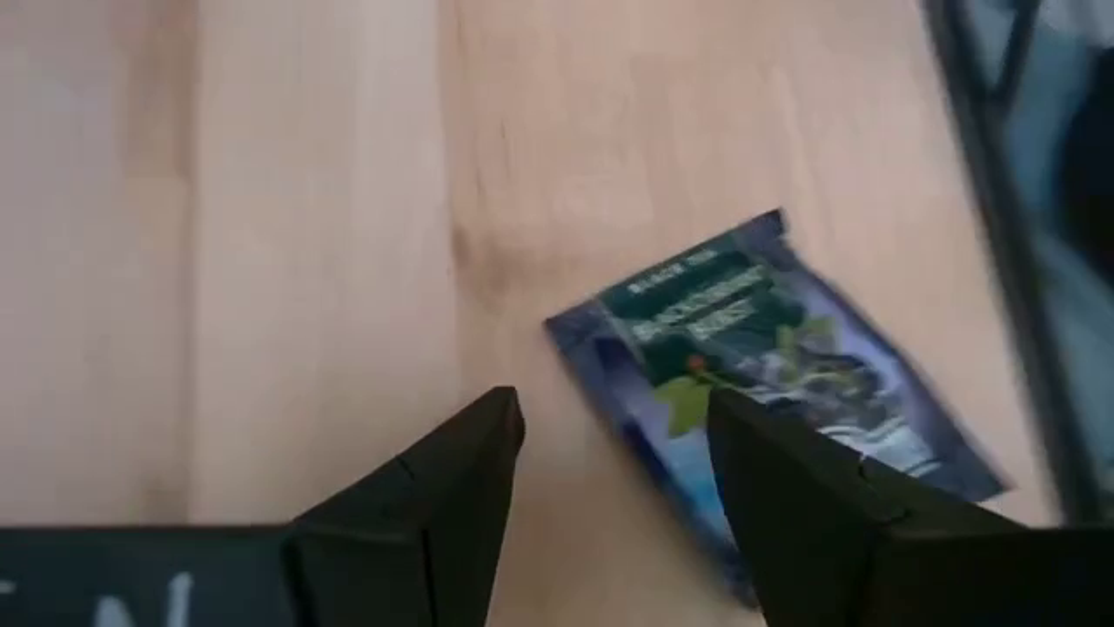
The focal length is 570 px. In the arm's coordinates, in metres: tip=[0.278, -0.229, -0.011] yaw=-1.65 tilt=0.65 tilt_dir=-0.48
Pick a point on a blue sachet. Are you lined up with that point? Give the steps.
Blue sachet: pixel (766, 375)
Going straight down, the gripper lands at: (613, 416)
Offset right in the image ≈ 0.028 m
Offset up in the image ≈ 0.007 m
Image right, in the arm's axes = (cos(yaw), sin(yaw)) = (cos(-1.65), sin(-1.65)) = (-0.079, -0.997)
Image up, in the arm's axes = (-sin(yaw), cos(yaw)) = (0.997, -0.079)
Move = offset right × image right + offset up × image up = 0.028 × (-0.079, -0.997) + 0.007 × (0.997, -0.079) = (0.005, -0.028) m
New position = tip + move = (0.278, -0.229) + (0.005, -0.028) = (0.283, -0.257) m
Length of the move = √(0.005² + (-0.028)²) = 0.028 m
Lined up (within 0.02 m)? 0.028 ≥ 0.02, so no
